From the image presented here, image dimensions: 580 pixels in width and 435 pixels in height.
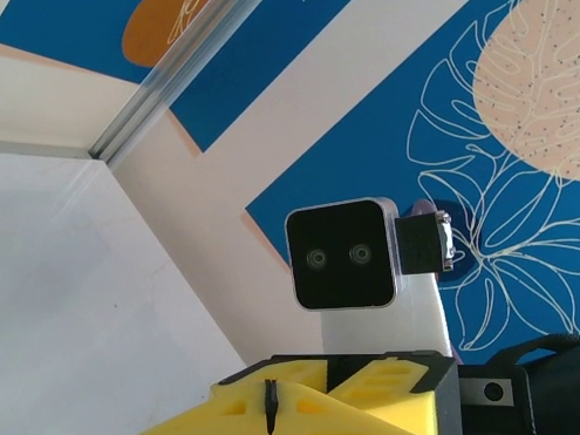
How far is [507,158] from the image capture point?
0.575 m

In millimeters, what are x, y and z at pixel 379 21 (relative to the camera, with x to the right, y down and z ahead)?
(116, -257, 622)

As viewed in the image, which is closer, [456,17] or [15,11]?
[15,11]

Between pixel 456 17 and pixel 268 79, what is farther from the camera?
pixel 268 79

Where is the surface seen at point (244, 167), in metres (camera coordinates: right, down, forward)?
(-0.070, -0.076, 0.702)

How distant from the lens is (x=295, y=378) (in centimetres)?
14.3

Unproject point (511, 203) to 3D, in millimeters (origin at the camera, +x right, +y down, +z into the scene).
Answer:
(270, -17, 577)

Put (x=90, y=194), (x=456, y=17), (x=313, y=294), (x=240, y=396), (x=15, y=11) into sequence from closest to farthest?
1. (x=240, y=396)
2. (x=313, y=294)
3. (x=15, y=11)
4. (x=456, y=17)
5. (x=90, y=194)

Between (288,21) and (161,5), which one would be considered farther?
(288,21)

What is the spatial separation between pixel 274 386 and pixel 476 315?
0.573 m

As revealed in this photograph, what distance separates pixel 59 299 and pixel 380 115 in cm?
45.6

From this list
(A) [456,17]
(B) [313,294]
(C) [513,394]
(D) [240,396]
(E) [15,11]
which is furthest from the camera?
(A) [456,17]

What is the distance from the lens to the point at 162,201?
0.756 m

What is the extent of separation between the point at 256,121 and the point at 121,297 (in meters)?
0.319

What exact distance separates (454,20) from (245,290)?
0.465 m

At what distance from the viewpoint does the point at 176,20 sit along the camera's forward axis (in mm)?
651

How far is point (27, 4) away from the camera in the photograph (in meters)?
0.478

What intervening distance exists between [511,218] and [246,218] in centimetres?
36.1

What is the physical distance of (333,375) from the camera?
6.39 inches

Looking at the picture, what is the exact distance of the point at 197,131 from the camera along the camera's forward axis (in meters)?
0.728

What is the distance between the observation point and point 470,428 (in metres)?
0.160

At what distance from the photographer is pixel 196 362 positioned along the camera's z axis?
58.1 cm

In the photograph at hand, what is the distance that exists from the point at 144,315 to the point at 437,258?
18.46 inches
